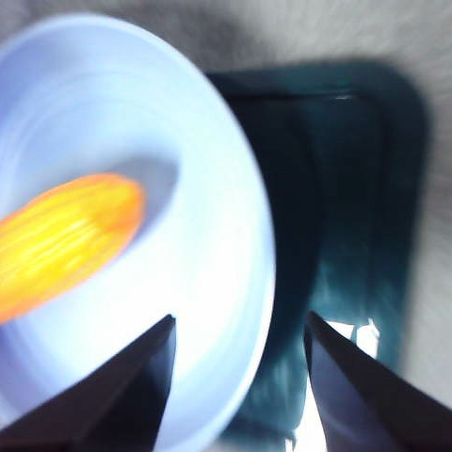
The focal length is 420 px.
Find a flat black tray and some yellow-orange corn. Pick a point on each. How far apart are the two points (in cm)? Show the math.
Flat black tray: at (345, 188), depth ≈ 16.3 cm
Yellow-orange corn: at (35, 249), depth ≈ 17.8 cm
Gap across the image ≈ 12.8 cm
Depth gap = 17.8 - 16.3 = 1.5 cm
Total distance = √(gap across the image² + depth gap²) = √(12.8² + 1.5²) = 12.9 cm
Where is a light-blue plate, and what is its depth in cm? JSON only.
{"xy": [204, 188], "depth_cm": 18.4}
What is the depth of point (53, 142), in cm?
22.2
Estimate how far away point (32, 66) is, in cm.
20.4
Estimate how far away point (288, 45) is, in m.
0.171
